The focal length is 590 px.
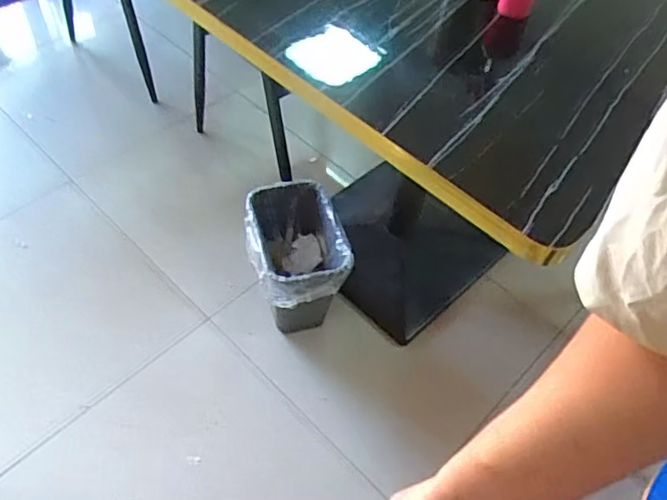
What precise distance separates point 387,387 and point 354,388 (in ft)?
0.252

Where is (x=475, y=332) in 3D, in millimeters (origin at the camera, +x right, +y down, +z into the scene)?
(325, 191, 1378)

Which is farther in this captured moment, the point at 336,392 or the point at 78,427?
the point at 336,392

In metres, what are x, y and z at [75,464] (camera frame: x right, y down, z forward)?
(-0.494, 0.413, 1.099)

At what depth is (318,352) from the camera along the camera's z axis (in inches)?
52.55

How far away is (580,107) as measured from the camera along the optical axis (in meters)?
0.822

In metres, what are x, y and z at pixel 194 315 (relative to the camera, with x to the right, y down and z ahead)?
(-0.316, 0.148, 1.316)

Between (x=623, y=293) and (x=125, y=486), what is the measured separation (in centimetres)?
102.3

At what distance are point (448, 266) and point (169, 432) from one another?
787mm

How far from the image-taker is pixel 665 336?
347mm

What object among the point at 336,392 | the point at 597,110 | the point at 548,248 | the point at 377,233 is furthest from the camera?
the point at 377,233

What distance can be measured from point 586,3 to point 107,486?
1216mm

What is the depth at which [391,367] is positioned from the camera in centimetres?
134.4

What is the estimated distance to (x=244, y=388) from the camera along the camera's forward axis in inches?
48.76

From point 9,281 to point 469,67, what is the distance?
109.3 centimetres

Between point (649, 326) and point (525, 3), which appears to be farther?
point (525, 3)

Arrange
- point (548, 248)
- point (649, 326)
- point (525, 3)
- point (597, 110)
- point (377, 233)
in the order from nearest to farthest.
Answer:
1. point (649, 326)
2. point (548, 248)
3. point (597, 110)
4. point (525, 3)
5. point (377, 233)

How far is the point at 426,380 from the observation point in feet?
4.422

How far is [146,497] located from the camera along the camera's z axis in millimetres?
1086

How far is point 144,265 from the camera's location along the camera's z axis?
1365 mm

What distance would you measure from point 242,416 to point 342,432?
20.8cm

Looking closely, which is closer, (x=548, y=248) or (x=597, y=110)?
(x=548, y=248)

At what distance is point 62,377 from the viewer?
3.985 feet
